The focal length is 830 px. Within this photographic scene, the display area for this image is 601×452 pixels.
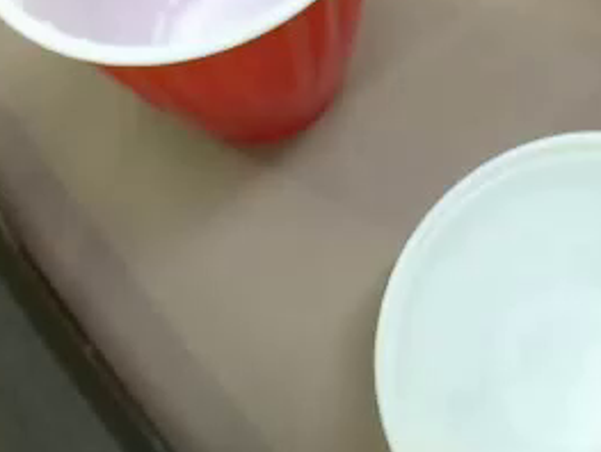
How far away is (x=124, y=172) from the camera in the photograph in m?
0.245

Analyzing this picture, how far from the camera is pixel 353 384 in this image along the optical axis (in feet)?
0.762

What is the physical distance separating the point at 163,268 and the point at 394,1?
112 millimetres

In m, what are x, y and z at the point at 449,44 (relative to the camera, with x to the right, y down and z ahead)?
(0.048, -0.058, 0.257)

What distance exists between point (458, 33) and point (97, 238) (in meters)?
0.130

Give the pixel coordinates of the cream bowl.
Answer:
(590, 341)

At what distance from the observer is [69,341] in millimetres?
204

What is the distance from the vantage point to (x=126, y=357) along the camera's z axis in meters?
0.232

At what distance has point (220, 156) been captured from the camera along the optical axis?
0.246 metres

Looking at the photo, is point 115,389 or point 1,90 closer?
point 115,389

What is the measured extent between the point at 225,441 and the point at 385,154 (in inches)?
3.82

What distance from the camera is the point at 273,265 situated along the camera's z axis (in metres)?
0.239

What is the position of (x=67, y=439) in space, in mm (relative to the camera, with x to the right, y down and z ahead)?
(-65, 60, 221)

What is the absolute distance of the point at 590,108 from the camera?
0.833ft

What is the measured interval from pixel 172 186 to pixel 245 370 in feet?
0.193

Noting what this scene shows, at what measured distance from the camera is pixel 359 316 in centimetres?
23.5

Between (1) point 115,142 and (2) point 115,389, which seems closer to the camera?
(2) point 115,389
